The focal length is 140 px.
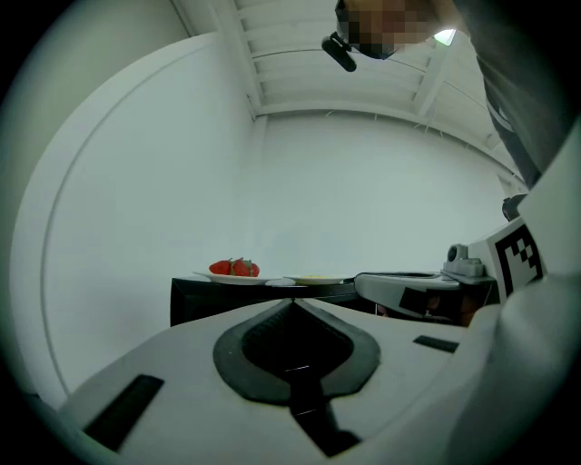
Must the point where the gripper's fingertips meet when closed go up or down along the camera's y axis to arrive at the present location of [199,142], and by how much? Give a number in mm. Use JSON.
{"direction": "up", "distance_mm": 553}

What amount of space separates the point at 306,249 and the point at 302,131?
1.190m

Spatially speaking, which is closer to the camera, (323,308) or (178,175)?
(323,308)

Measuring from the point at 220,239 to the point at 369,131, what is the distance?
1718 mm

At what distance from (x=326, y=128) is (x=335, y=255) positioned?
1270 millimetres

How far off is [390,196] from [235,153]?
1311mm

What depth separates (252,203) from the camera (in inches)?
40.35

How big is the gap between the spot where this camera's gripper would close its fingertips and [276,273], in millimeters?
838

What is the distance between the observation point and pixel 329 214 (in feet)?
3.208

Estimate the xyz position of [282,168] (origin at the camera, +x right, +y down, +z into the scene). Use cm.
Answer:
(-7.8, -54.9, 112.3)

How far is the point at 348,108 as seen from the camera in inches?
43.95

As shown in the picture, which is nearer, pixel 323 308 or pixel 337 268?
pixel 323 308

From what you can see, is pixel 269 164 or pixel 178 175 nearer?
pixel 178 175

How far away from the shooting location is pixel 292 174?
109.7 cm

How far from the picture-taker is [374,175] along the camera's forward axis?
1.013 m

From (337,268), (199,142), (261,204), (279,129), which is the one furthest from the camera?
(279,129)

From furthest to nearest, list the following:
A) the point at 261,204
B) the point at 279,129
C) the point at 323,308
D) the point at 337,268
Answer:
the point at 279,129, the point at 261,204, the point at 337,268, the point at 323,308

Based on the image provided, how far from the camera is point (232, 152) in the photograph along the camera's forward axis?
0.947m

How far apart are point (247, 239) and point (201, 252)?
0.355m

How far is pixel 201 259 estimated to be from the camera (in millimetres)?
646

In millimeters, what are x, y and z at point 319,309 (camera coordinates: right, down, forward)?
(20, 55, 90)

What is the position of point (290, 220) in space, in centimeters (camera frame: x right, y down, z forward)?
(-1.3, -8.5, 99.7)

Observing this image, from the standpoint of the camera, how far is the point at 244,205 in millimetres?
1012

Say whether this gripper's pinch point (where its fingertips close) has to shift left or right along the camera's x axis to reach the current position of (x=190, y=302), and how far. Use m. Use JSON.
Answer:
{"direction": "left", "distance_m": 0.142}

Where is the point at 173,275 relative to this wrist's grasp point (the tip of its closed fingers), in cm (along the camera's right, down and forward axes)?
(-50.6, 13.2, 35.1)

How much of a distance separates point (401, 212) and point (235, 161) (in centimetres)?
139.1

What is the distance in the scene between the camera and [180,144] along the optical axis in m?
0.477
